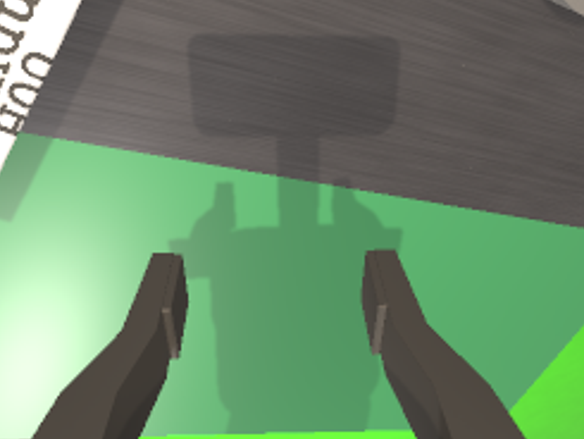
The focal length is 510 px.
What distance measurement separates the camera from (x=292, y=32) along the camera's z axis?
0.787ft

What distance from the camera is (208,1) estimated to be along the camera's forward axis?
0.22 m

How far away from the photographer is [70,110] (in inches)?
9.49

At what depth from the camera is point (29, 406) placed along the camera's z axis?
1.231ft

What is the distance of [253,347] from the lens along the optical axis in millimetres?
389

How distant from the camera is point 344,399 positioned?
461 mm
